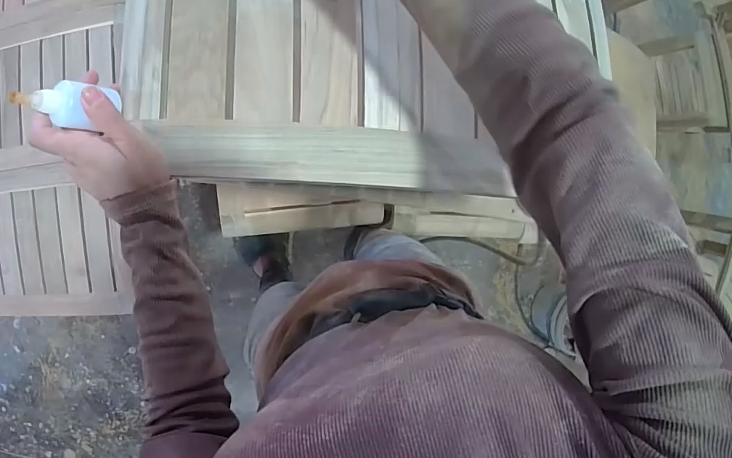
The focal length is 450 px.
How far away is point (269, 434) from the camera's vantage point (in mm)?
216

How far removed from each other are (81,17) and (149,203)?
2.116 feet

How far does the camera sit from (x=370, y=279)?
1.401 feet

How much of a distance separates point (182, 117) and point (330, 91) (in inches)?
4.61

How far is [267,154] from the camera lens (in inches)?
13.11

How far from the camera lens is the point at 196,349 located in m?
0.329

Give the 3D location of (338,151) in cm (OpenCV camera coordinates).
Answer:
(-2.0, -6.0, 34.6)

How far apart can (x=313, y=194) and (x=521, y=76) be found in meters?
0.619

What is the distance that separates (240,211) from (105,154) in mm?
521

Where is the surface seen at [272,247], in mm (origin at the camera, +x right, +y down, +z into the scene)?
(-247, 49, 1171)

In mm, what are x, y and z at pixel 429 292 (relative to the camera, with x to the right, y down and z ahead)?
(58, 55, 396)

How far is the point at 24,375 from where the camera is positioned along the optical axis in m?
1.091

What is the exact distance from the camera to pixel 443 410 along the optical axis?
19.1 centimetres

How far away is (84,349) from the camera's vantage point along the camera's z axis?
1.129 metres

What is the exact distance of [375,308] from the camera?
0.390m

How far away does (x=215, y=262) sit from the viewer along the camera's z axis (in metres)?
1.191
